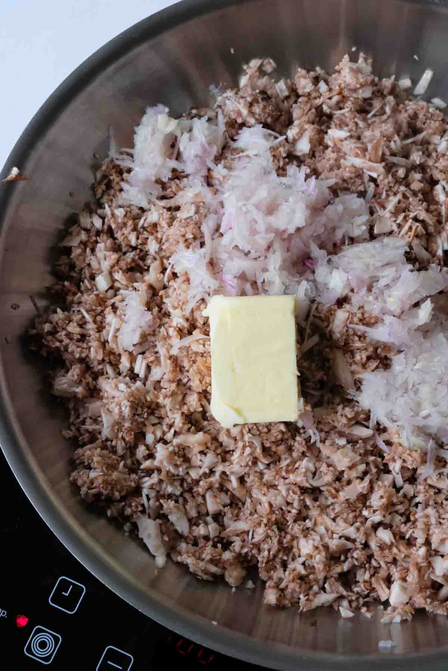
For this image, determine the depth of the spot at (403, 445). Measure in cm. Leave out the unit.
38.8
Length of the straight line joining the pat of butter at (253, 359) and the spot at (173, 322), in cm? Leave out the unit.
4.3
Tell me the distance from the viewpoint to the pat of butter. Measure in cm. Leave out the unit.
38.0
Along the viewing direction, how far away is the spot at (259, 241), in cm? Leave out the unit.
39.4
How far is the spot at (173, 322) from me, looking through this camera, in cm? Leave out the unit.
39.8
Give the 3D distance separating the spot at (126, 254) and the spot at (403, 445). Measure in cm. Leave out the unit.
15.4
